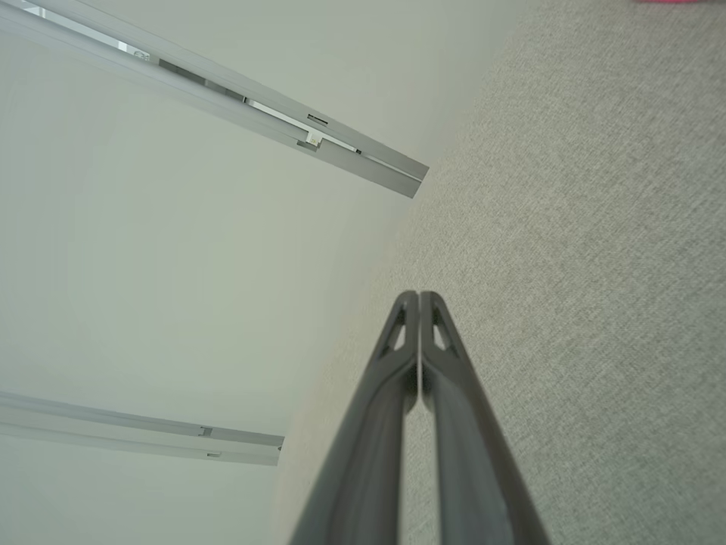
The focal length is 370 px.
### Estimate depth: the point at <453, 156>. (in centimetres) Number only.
35.8

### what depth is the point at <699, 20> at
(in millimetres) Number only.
147

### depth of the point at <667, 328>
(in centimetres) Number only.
12.9

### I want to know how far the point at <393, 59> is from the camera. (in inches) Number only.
24.2

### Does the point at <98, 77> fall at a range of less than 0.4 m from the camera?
no

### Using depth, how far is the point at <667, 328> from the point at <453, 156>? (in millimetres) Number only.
267

